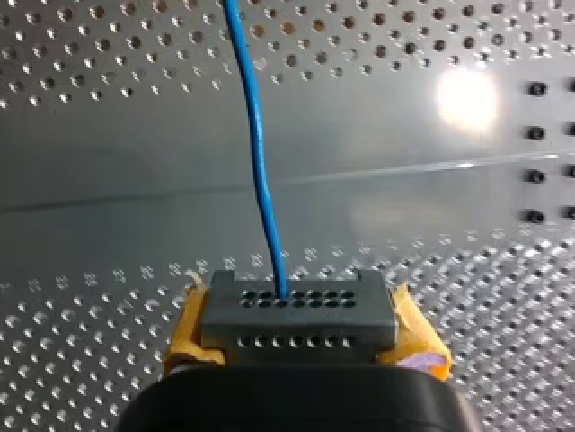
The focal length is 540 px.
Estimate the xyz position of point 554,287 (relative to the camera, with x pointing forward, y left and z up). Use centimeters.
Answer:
(41.5, -20.5, -5.5)

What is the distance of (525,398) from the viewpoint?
0.435 metres

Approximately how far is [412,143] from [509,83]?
76mm

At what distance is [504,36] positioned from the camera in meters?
0.369

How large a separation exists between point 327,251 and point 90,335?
0.186 metres

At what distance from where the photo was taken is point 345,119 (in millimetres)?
375

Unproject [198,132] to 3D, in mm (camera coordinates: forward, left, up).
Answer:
(371, 61, 57)

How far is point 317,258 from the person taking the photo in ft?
1.301

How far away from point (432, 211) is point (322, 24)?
151 mm

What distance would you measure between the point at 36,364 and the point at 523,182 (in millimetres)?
381

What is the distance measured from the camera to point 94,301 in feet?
1.289

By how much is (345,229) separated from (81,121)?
0.196 meters

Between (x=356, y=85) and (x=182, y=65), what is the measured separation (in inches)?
4.61

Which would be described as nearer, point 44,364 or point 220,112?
point 220,112

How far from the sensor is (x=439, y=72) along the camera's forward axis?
0.372 meters

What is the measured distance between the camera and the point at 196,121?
36.9 centimetres

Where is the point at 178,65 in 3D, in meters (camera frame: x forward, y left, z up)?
(0.360, 0.072, 0.099)

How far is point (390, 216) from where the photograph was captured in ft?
1.290

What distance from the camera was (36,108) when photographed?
14.18 inches

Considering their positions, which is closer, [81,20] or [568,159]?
[81,20]

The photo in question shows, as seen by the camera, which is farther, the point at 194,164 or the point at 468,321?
the point at 468,321
